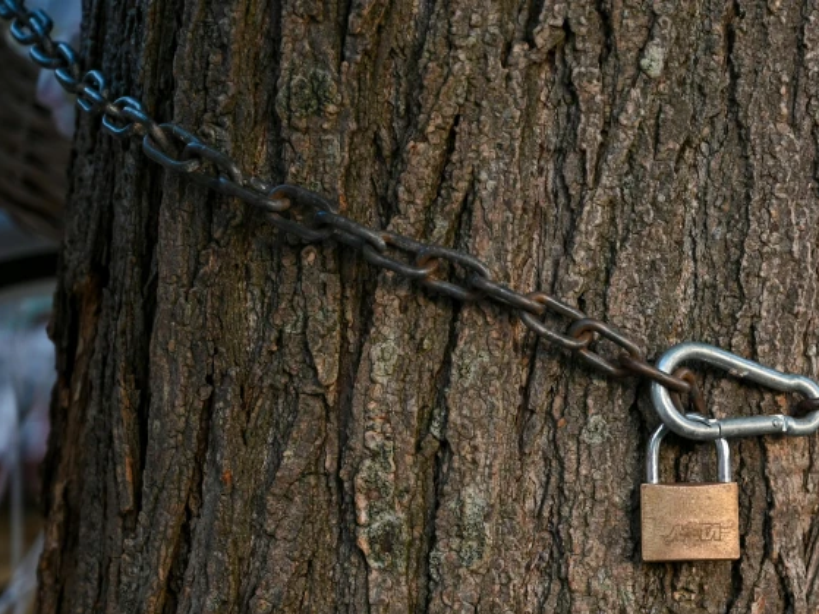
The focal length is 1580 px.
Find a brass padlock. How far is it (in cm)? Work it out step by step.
Pixel: (689, 512)
Edge pixels: (658, 427), (706, 559)
Apparent span = sqrt((706 - 658)^2 + (559 - 427)^2) = 140 px
Actual span ≈ 6.2 cm
Distance from the camera = focal length * actual span / apparent span = 1580 * 6.2 / 140 = 70.0 cm
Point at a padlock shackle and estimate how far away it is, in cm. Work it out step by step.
Pixel: (658, 443)
Edge pixels: (646, 450), (728, 453)
Apparent span = sqrt((728 - 646)^2 + (453 - 450)^2) = 82 px
Actual span ≈ 3.7 cm
Distance from the camera = focal length * actual span / apparent span = 1580 * 3.7 / 82 = 71.3 cm
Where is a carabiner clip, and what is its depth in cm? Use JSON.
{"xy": [745, 375], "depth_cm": 70.6}
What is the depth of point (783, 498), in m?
0.72
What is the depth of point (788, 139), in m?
0.70
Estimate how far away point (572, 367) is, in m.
0.71
